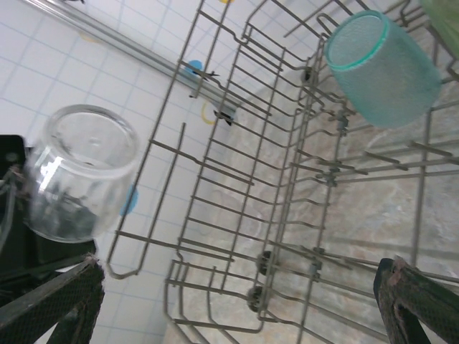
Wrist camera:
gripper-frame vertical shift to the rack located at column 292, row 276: 0.231 m down
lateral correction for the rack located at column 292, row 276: 0.079 m to the right
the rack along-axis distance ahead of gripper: 0.221 m
